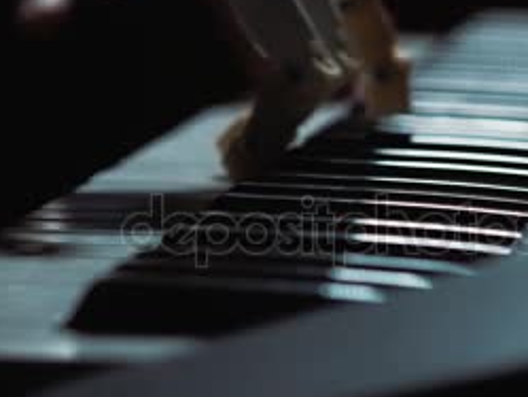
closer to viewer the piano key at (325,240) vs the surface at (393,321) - the surface at (393,321)
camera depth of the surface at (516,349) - 39.5 cm
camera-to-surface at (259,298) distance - 46.5 cm
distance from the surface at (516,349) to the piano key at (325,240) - 12.3 cm
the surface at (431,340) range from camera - 40.2 cm
